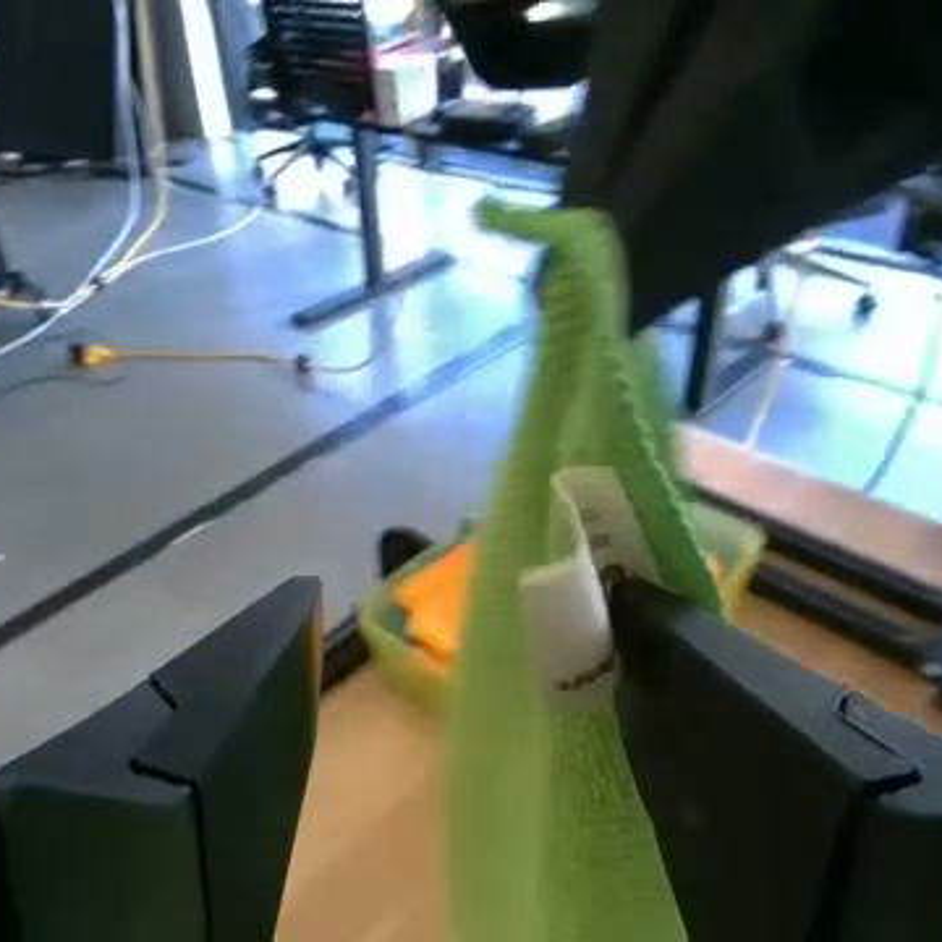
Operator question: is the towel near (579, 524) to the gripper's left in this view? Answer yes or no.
no
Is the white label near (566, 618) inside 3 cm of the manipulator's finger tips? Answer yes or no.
yes
